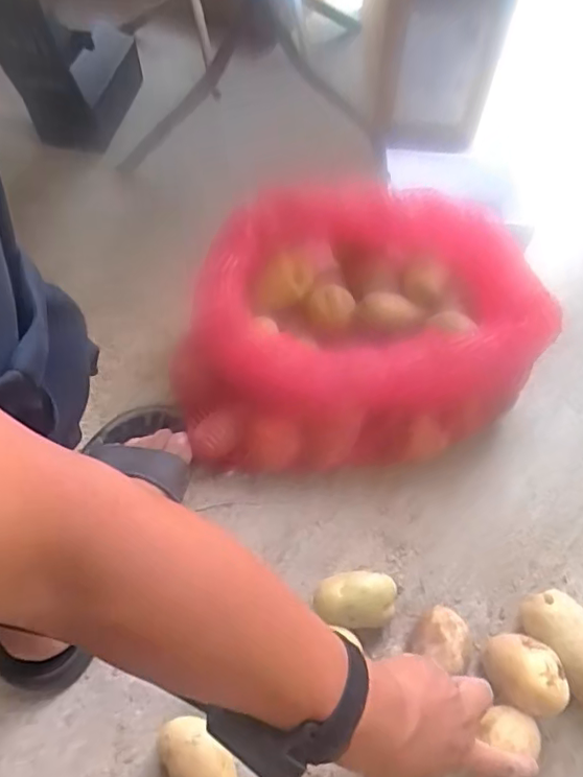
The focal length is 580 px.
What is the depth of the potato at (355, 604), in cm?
52.8
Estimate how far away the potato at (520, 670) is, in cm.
49.3
